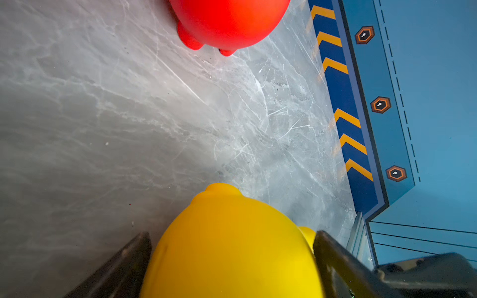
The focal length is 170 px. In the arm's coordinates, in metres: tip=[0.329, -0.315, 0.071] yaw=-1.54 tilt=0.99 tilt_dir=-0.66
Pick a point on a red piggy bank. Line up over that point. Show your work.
Red piggy bank: at (229, 25)
Spot straight below the gripper: (233, 240)
Gap right in the picture ≈ -0.002 m
Gap up in the picture ≈ 0.142 m
Picture right, in the arm's axes = (cos(yaw), sin(yaw)) = (cos(-1.54), sin(-1.54)) = (0.031, -1.000)
Picture up, in the arm's axes = (-sin(yaw), cos(yaw)) = (1.000, 0.031)
Move = gap right × picture right + gap up × picture up = -0.002 × (0.031, -1.000) + 0.142 × (1.000, 0.031) = (0.142, 0.006) m
Target = tip + move = (0.329, -0.315) + (0.142, 0.006) = (0.471, -0.309) m
Distance to move = √(0.142² + 0.006²) = 0.142 m
Already lined up (within 0.02 m)? 0.142 ≥ 0.02, so no
